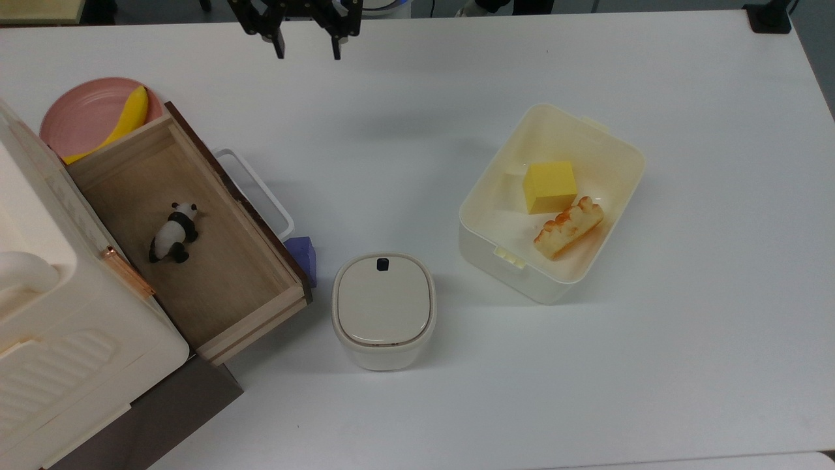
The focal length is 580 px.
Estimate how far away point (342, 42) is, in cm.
66.6
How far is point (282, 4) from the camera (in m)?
0.592
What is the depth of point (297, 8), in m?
0.609
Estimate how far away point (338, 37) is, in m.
0.650
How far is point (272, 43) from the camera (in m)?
0.669
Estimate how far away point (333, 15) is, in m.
0.634
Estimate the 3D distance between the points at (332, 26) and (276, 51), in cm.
8.4
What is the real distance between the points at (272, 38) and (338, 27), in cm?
7.8
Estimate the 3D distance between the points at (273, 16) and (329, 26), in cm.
5.8
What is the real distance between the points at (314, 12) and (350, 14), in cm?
3.9
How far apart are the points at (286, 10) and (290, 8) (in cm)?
0.6
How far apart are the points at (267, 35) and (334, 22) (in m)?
0.078
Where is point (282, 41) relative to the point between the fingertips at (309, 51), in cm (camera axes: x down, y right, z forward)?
-0.9, -3.1, -0.8
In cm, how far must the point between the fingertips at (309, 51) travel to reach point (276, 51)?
3.9
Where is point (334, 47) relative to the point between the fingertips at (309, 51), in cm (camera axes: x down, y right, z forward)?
0.3, 3.3, -2.4
